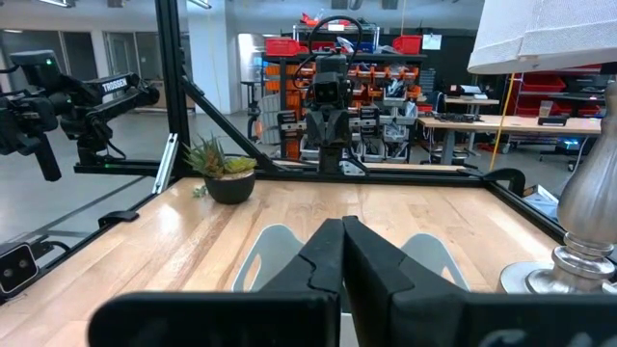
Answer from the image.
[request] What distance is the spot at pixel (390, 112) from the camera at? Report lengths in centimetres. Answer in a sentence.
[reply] The spot at pixel (390, 112) has a depth from the camera of 219.1 centimetres.
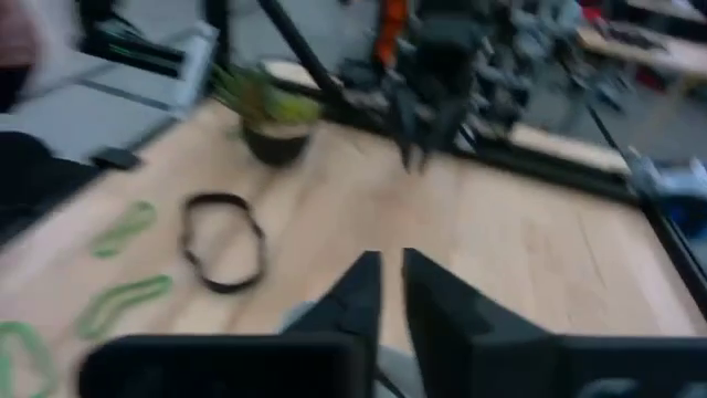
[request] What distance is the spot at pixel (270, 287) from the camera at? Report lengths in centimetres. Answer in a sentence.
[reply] The spot at pixel (270, 287) has a depth from the camera of 34.4 centimetres.
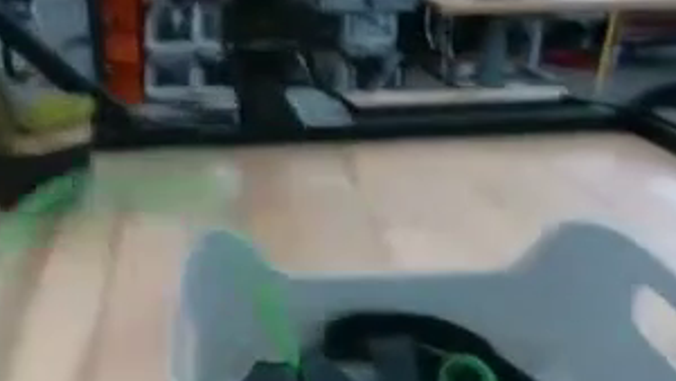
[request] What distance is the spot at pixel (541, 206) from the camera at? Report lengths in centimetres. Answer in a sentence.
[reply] The spot at pixel (541, 206) has a depth from the camera of 58.3 centimetres.
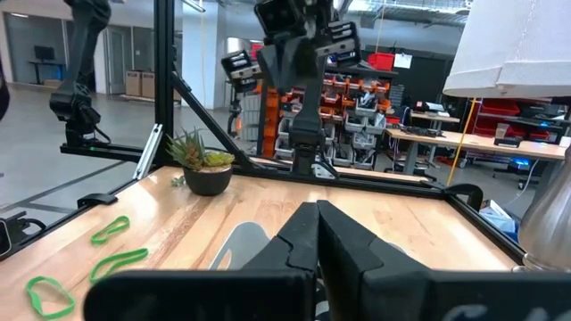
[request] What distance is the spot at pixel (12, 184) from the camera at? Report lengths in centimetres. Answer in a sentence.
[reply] The spot at pixel (12, 184) has a depth from the camera of 237.9 centimetres.
